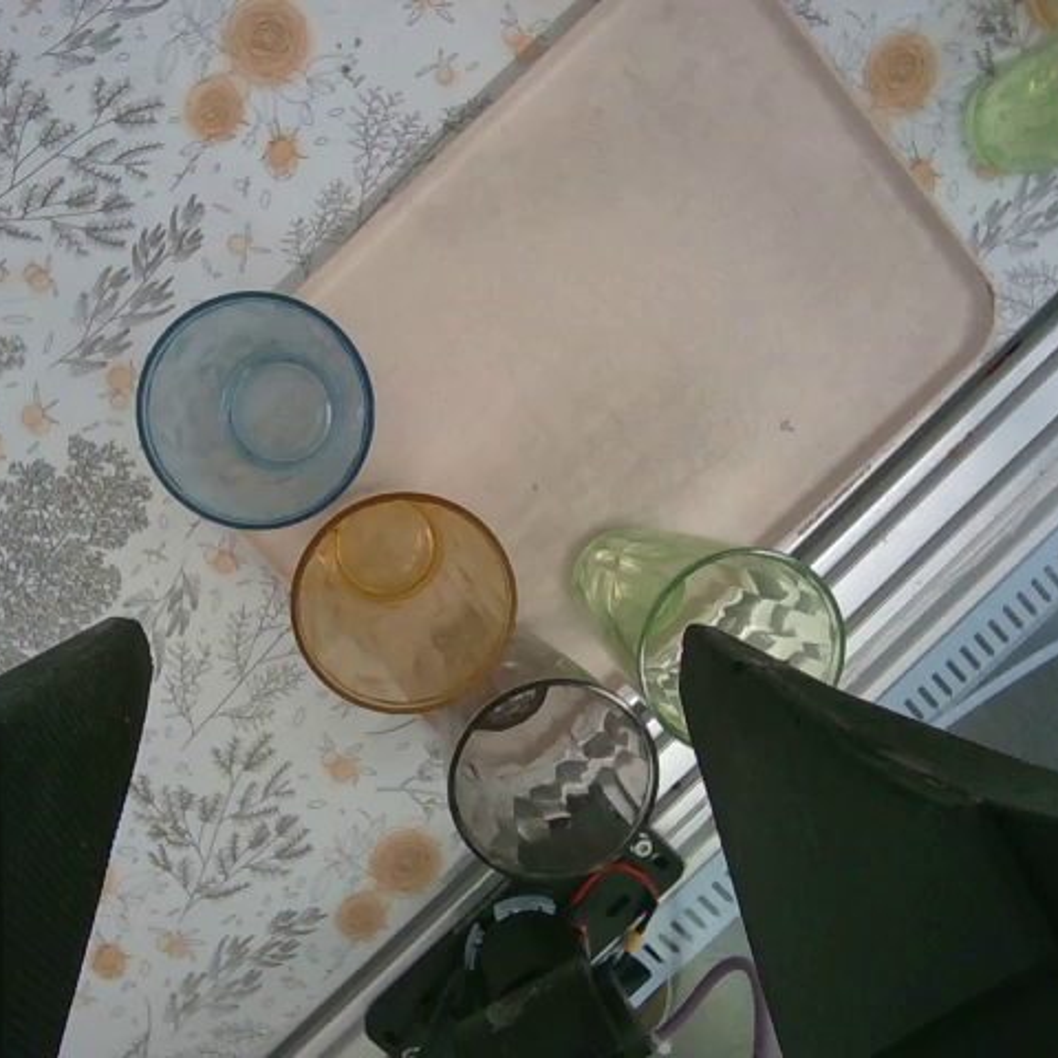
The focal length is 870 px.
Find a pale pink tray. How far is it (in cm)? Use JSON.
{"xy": [668, 296], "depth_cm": 44.8}
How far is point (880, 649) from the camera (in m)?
0.49
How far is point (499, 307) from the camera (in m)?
0.44
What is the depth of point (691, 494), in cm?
46.5
